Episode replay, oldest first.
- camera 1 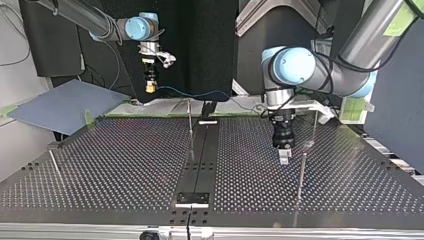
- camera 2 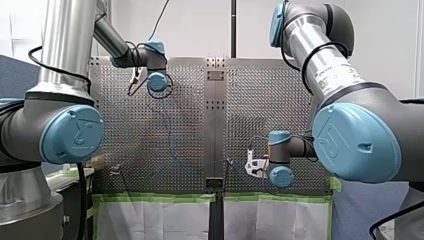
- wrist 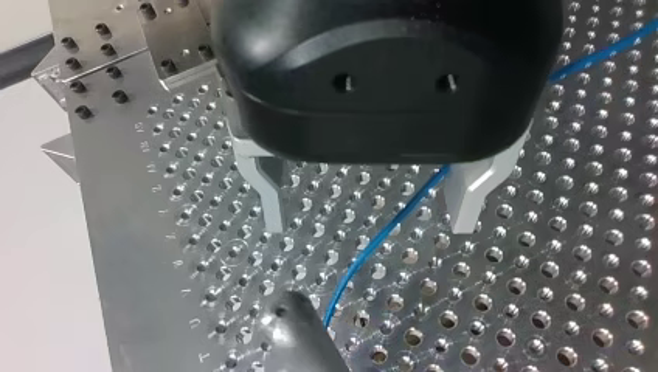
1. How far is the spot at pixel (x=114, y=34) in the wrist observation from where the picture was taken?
0.401 m
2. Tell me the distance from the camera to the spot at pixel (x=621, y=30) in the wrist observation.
0.328 m
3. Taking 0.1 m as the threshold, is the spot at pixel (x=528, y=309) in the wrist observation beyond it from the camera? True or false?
True
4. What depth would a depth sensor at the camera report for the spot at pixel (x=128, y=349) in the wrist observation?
0.259 m
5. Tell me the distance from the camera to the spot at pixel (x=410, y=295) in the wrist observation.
0.253 m
